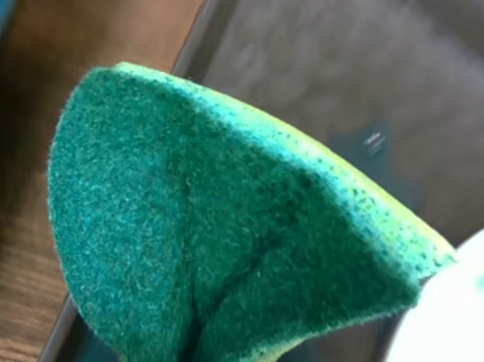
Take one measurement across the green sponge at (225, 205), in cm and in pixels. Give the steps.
Actual span ≈ 5.9 cm
Opposite edges: (153, 71), (298, 340)
Span in pixels = √((298 - 153)² + (340 - 71)²) = 306 px
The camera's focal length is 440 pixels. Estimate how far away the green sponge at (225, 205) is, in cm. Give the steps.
Depth = focal length × actual span / span in pixels = 440 × 5.9 / 306 = 8.5 cm
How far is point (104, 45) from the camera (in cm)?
14.2
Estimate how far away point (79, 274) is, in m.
0.093
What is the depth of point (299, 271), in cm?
8.0
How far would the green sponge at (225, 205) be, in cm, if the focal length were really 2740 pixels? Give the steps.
Depth = focal length × actual span / span in pixels = 2740 × 5.9 / 306 = 52.8 cm
